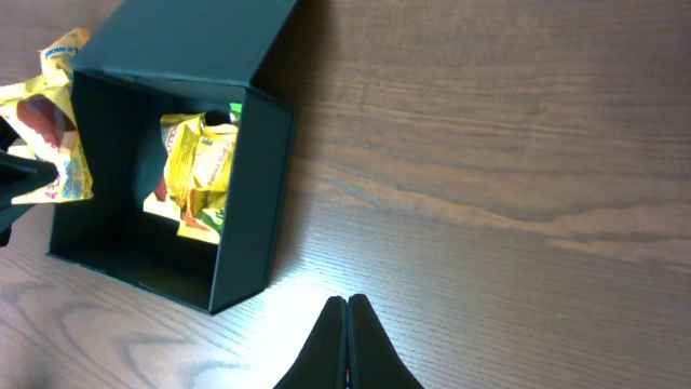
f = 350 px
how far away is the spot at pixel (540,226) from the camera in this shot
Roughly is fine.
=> 273 mm from the camera.
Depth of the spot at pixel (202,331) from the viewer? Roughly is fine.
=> Approximately 371 mm.
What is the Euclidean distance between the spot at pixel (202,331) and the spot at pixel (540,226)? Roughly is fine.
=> Estimated: 342 mm.
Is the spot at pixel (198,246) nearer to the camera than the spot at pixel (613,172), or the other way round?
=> Should be the spot at pixel (613,172).
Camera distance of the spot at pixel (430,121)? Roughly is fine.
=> Its depth is about 302 mm.
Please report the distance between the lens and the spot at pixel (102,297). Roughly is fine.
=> Looks like 417 mm.
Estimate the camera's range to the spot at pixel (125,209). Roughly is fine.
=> 400 mm from the camera.
